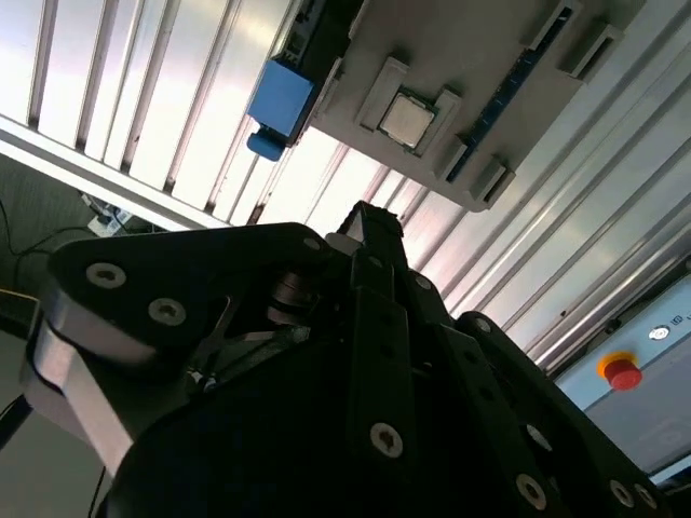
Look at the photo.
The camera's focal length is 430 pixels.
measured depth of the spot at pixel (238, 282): 95 mm.
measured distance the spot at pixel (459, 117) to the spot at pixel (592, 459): 291 mm.
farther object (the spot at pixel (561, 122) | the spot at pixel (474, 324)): The spot at pixel (561, 122).
